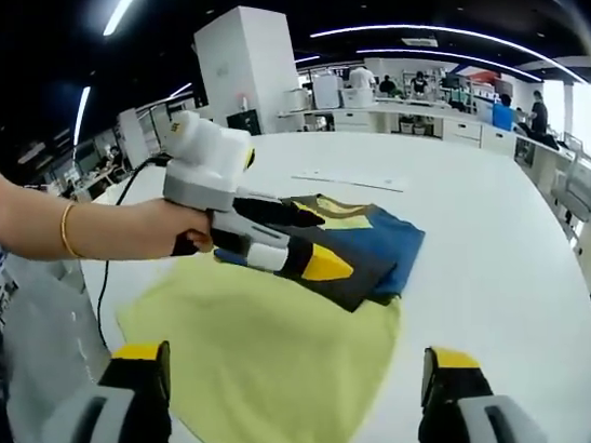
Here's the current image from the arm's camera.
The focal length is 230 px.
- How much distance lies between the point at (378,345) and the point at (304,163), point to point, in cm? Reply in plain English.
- It comes to 60.3cm.
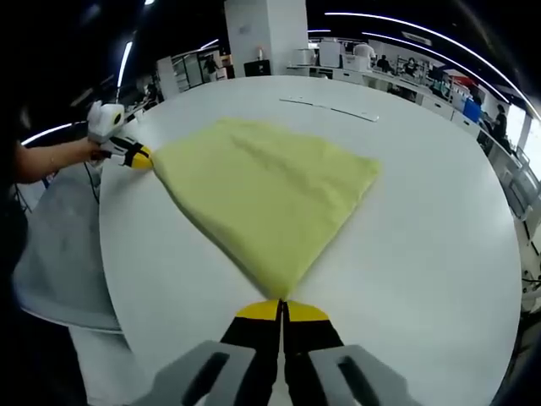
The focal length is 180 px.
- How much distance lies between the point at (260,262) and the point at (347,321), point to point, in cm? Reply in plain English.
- It comes to 8.4cm.
